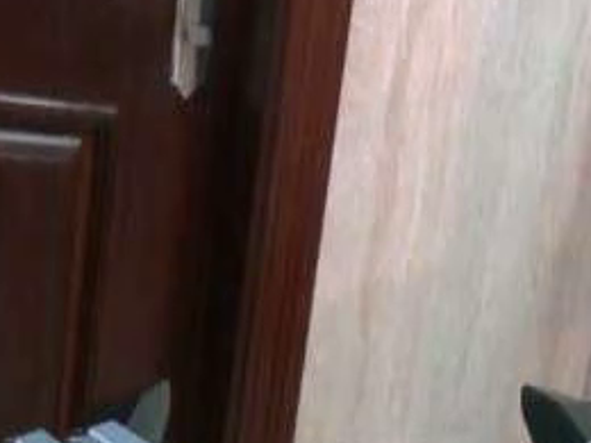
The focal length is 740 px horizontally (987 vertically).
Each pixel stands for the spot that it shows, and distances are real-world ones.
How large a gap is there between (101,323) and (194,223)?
0.129 metres

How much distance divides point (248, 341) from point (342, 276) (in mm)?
119

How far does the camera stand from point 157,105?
0.788 m

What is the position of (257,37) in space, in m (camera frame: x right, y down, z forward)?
(-0.039, -0.145, 0.768)

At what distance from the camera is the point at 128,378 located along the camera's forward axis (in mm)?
842

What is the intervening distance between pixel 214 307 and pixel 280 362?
0.096m

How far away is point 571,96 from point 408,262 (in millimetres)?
281

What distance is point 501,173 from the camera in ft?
2.961

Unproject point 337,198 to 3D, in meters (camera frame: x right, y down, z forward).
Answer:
(0.045, -0.019, 0.798)

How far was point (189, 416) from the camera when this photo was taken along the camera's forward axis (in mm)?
863

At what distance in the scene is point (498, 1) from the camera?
85.0 centimetres

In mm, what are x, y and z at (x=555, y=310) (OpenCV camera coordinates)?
(349, 88, 994)

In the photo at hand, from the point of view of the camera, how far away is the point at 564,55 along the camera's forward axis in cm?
91.6

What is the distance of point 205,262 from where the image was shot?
0.837 m

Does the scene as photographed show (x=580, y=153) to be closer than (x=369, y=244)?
No

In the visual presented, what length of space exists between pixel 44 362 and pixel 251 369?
0.721 feet

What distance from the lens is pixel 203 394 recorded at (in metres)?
0.844

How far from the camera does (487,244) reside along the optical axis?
912 mm

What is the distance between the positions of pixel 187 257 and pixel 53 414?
189mm

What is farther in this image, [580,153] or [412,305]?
[580,153]
